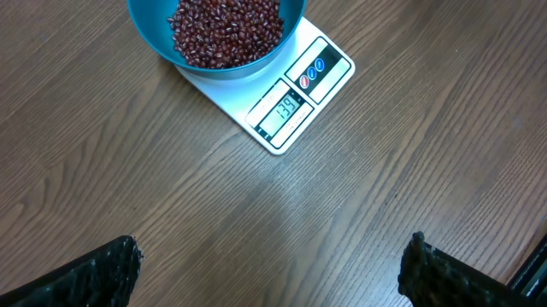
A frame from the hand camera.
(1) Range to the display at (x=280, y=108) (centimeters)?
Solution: 32.8 cm
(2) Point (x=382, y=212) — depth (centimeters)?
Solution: 33.5 cm
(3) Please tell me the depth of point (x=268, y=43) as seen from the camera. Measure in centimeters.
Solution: 30.3 cm
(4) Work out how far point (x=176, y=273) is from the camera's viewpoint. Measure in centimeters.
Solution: 32.0 cm
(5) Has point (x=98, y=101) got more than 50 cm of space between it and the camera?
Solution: no
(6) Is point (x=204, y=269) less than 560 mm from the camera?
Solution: yes
